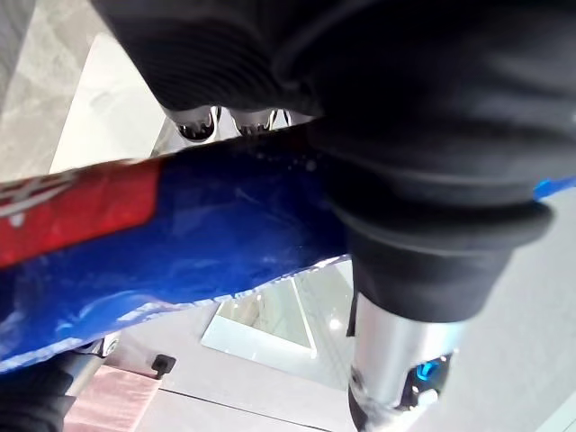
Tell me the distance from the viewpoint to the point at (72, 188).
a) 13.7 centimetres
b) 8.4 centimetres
b) 8.4 centimetres
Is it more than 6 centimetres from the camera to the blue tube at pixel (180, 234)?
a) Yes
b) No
a) Yes
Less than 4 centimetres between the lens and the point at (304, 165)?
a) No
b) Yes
a) No
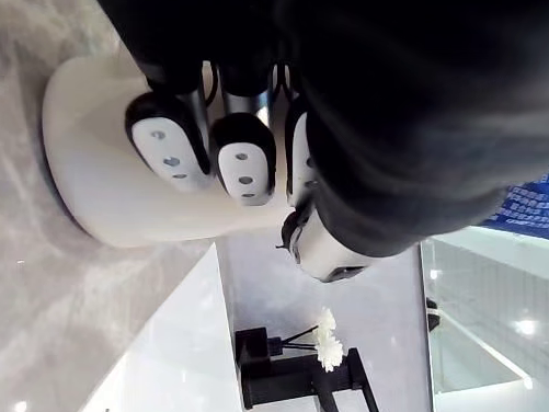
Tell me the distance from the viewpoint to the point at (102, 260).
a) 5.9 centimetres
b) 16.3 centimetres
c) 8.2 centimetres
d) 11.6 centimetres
b) 16.3 centimetres
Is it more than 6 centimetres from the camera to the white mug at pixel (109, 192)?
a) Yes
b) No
a) Yes
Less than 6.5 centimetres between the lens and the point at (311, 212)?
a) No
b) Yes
a) No
